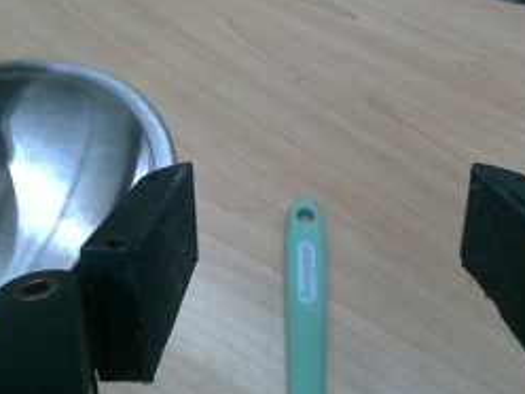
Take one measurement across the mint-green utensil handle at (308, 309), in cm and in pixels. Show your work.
Actual span ≈ 1.4 cm
Endpoints: (286, 309), (324, 309)
Span in the image = 324 - 286 = 38 px
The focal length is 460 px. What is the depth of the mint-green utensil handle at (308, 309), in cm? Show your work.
Depth = focal length × actual span / span in the image = 460 × 1.4 / 38 = 16.9 cm
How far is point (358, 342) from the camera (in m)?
0.16
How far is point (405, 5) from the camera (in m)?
0.28
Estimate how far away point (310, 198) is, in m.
0.20
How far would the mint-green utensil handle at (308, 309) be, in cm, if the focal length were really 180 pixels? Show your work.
Depth = focal length × actual span / span in the image = 180 × 1.4 / 38 = 6.6 cm
